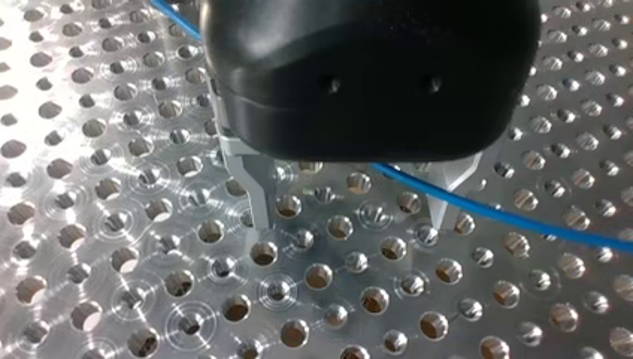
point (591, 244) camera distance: 16 cm
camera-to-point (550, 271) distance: 16 cm
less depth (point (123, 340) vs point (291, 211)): point (123, 340)
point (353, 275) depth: 15 cm
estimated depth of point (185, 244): 15 cm
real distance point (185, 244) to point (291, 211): 4 cm
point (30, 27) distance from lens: 20 cm
